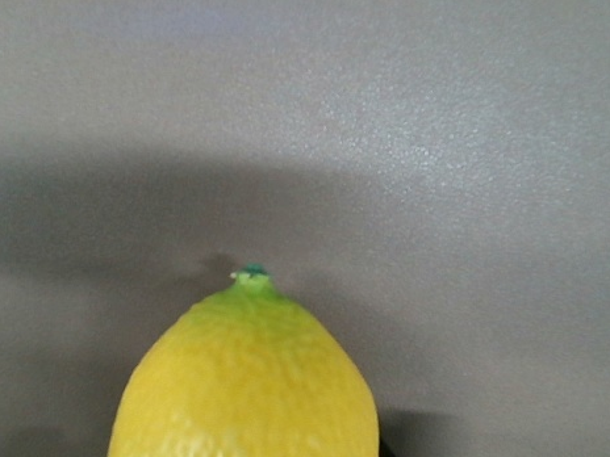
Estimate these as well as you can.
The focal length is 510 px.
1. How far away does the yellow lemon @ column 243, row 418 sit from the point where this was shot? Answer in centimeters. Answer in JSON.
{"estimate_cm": 8.7}
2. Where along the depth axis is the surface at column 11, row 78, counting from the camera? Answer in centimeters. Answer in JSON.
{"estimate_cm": 13.0}
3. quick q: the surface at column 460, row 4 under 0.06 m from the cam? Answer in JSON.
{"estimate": false}
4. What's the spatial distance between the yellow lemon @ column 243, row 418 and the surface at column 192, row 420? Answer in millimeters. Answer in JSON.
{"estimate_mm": 9}
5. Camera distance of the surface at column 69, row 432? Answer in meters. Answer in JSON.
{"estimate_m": 0.140}
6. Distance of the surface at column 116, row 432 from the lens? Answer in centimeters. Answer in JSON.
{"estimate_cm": 9.8}
